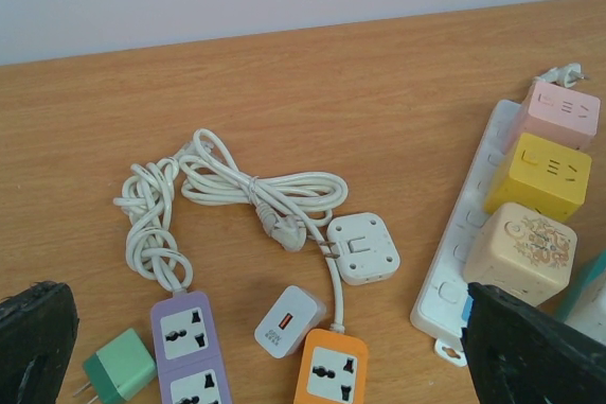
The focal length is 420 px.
[request] If the white charger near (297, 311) were picked up and set down at the yellow cube near (541, 174), which way would it have moved across the image: left or right?
A. left
B. right
[reply] B
[request] Looking at the gripper camera image, is the white charger narrower than 2 cm?
A. No
B. Yes
[reply] A
[request] To put the white charger at the yellow cube near (541, 174), which way in the frame must it move? Pick up or down.
A. down
B. up
[reply] B
